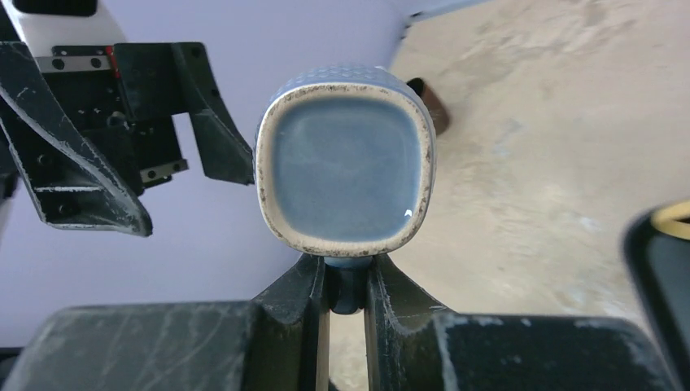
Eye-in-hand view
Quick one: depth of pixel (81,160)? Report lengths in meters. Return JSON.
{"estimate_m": 0.179}
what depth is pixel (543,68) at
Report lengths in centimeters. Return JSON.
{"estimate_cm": 48.5}
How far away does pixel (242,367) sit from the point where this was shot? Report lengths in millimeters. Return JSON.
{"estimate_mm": 32}
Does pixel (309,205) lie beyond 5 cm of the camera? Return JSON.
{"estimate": true}
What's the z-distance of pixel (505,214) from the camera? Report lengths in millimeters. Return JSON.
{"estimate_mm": 444}
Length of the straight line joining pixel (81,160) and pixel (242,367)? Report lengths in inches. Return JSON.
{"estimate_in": 7.8}
